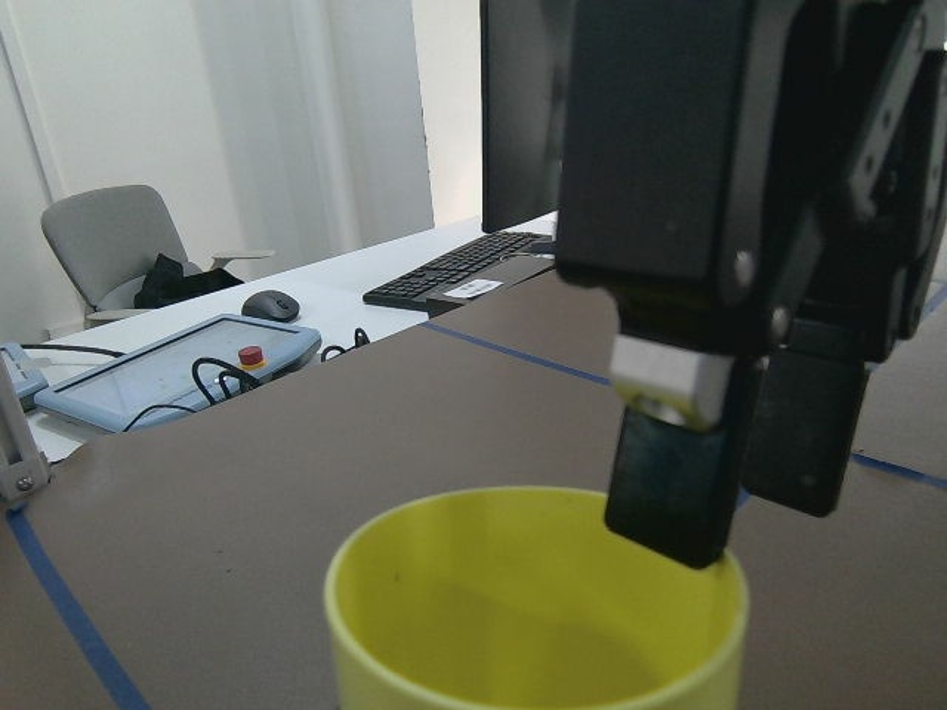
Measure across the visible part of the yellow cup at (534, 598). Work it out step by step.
Actual span ≈ 7.2 cm
Endpoints: (324, 598), (747, 598)
Span in the image = 747 − 324 = 423 px
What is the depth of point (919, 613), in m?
0.33
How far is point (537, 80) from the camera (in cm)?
94.1
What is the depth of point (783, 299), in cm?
11.5
